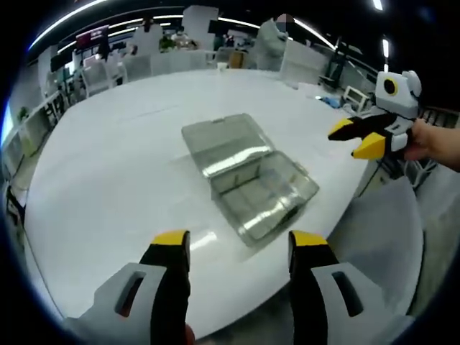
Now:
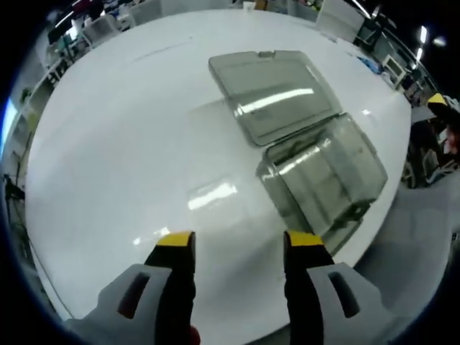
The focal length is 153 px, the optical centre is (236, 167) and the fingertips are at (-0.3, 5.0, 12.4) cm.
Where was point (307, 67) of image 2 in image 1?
[250, 125]
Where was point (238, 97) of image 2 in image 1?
[199, 154]
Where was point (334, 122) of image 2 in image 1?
[268, 159]
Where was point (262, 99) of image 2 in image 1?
[214, 152]
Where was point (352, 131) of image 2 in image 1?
[285, 162]
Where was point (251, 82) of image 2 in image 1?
[207, 142]
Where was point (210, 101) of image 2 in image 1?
[181, 156]
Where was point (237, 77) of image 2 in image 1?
[199, 139]
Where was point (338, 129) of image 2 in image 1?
[273, 163]
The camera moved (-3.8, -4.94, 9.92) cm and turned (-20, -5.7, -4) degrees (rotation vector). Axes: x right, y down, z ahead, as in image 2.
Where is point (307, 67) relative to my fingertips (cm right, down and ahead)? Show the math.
In image 1: (250, 125)
Lens distortion: too large to triangulate
Estimated depth ≈ 18.4 cm
Right of the camera ≈ 11.1 cm
Down from the camera ≈ -15.6 cm
Offset = (right, down, depth) − fingertips = (11.1, -15.6, 18.4) − (-0.3, 5.0, 12.4) = (11.4, -20.6, 6.0) cm
Between the fingers? no
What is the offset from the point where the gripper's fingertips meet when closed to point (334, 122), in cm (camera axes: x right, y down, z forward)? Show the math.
In image 1: (268, 159)
Lens distortion: too large to triangulate
Estimated depth ≈ 17.2 cm
Right of the camera ≈ 13.5 cm
Down from the camera ≈ -6.1 cm
Offset = (right, down, depth) − fingertips = (13.5, -6.1, 17.2) − (-0.3, 5.0, 12.4) = (13.8, -11.1, 4.8) cm
Between the fingers? no
